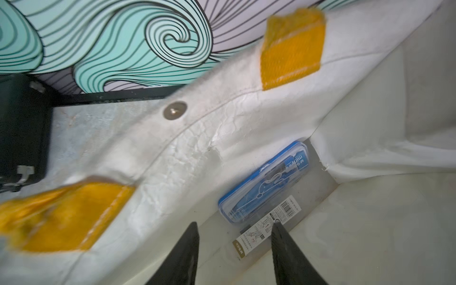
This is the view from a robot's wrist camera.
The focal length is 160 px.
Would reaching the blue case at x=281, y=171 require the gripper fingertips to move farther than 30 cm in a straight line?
nope
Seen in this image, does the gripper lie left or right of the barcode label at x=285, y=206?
left
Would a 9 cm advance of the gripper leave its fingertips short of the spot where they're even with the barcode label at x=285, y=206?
yep
